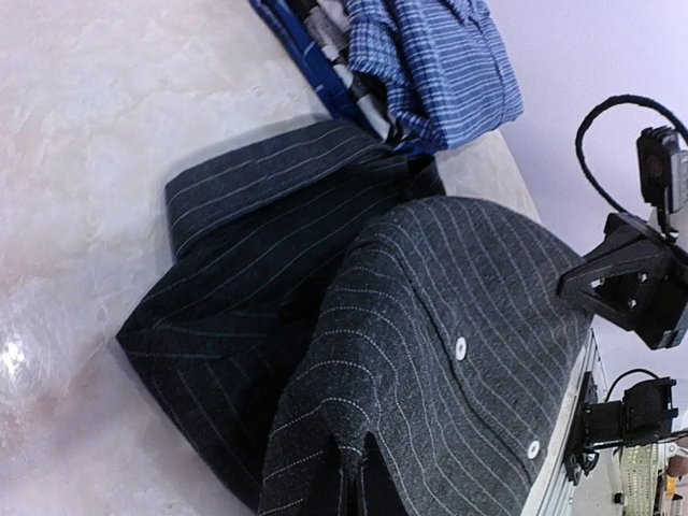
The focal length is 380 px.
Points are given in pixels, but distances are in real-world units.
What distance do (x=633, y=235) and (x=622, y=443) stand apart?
0.396 m

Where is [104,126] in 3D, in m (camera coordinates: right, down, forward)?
(-0.115, -0.064, 0.150)

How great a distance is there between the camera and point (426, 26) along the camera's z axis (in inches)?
7.75

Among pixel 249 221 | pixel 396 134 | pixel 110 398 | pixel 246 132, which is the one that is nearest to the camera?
pixel 110 398

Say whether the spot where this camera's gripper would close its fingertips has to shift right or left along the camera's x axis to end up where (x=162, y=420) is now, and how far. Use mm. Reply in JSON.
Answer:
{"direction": "left", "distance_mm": 77}

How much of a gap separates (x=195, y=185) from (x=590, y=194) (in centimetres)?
60.8

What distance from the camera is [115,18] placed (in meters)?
0.162

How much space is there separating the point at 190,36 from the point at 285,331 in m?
0.188

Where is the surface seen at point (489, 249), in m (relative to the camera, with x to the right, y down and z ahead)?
(0.088, -0.005, 0.221)

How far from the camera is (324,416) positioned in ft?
0.305

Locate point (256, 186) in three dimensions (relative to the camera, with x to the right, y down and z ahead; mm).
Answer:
(-43, -35, 181)

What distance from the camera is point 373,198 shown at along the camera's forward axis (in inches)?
9.67

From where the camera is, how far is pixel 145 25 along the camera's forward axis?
175mm

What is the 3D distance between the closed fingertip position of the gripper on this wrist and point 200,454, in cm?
8.5

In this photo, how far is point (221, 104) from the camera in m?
0.200

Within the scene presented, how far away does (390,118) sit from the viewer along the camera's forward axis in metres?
0.247

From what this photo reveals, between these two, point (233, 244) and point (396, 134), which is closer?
point (233, 244)

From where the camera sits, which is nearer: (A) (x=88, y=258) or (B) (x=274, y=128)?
(A) (x=88, y=258)

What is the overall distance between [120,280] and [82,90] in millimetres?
99

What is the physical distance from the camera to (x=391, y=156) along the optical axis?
0.837 feet

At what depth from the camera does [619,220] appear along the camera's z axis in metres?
0.224

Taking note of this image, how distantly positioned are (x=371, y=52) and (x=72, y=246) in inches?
7.27

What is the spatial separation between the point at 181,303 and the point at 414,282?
0.343ft

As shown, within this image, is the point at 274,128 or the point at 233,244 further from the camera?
the point at 274,128

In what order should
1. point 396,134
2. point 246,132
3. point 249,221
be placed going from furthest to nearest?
point 396,134, point 246,132, point 249,221

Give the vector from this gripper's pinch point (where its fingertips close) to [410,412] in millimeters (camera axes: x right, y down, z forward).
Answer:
(26, 14, 55)

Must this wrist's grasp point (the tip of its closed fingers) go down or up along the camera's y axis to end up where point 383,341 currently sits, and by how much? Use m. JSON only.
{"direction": "up", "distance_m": 0.022}
